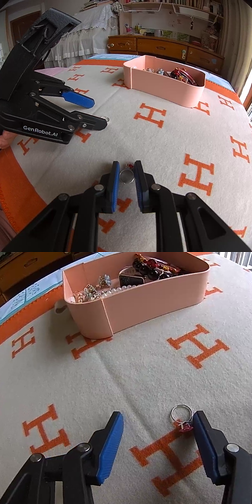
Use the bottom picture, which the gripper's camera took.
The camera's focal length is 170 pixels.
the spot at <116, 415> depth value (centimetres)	12
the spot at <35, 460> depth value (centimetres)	7
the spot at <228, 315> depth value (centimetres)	17
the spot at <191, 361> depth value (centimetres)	14
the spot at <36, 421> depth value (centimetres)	15
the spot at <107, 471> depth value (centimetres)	8
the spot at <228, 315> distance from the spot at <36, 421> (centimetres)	25
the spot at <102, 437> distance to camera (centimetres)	9
